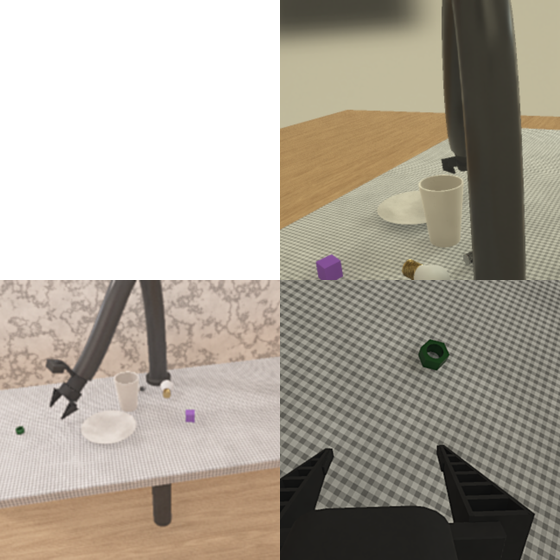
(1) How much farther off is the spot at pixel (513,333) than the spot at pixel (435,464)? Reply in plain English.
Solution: Behind the spot at pixel (435,464), at a greater camera distance, sits the spot at pixel (513,333), by 0.064 metres.
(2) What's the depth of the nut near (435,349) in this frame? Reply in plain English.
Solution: The picture puts the nut near (435,349) at a depth of 0.214 metres.
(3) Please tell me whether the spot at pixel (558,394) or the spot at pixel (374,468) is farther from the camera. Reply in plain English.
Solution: Between the spot at pixel (558,394) and the spot at pixel (374,468), the object deeper in the scene is the spot at pixel (558,394).
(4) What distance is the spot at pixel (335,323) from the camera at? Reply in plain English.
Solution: Relative to the camera, the spot at pixel (335,323) sits at a depth of 0.206 metres.
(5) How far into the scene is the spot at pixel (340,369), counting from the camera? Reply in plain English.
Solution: In this image, the depth of the spot at pixel (340,369) is roughly 0.192 metres.
